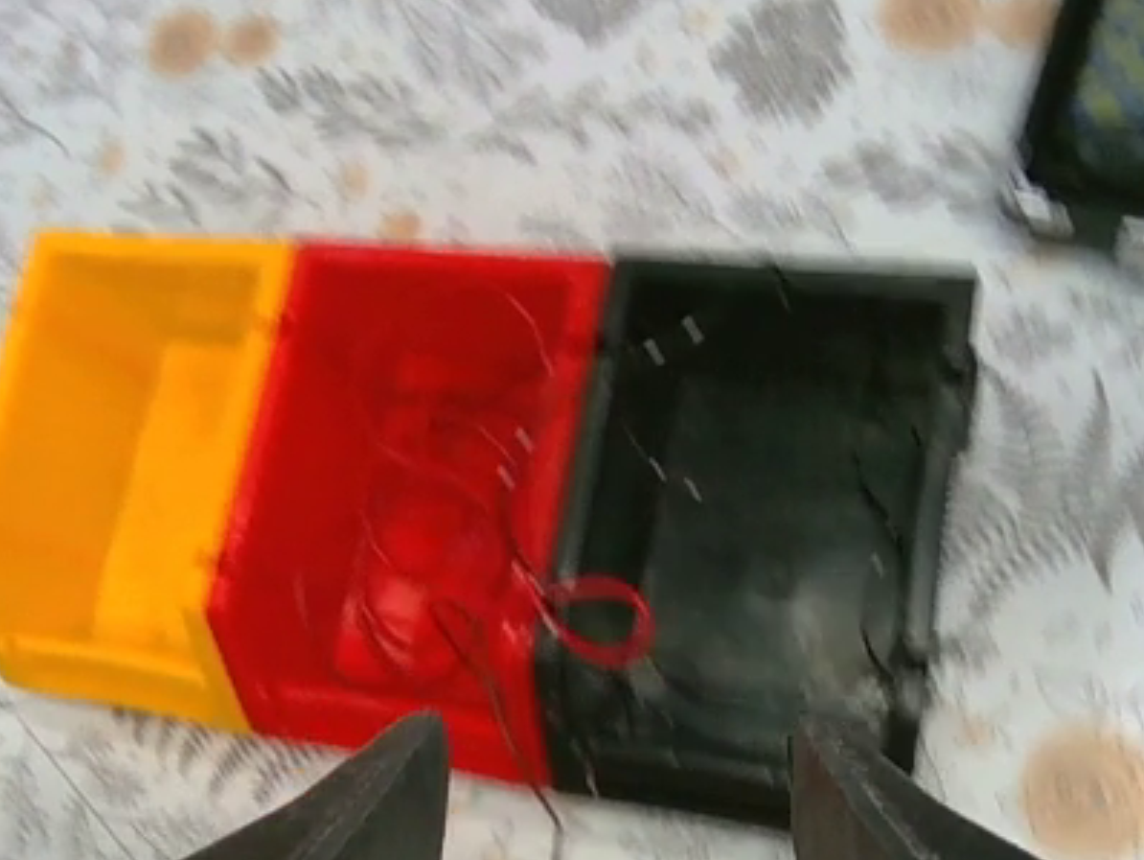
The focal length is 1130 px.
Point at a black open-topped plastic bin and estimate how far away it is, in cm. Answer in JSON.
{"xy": [777, 427], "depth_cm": 42.4}
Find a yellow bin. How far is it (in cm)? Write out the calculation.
Position in the image: (93, 496)
Endpoints: (85, 697), (130, 239)
Span in the image = √((130 − 85)² + (697 − 239)²) = 460 px
Actual span ≈ 17.9 cm
Depth = focal length × actual span / span in the image = 1130 × 17.9 / 460 = 44.0 cm
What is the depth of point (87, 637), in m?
0.48
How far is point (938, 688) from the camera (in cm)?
39.6
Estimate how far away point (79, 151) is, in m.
0.55
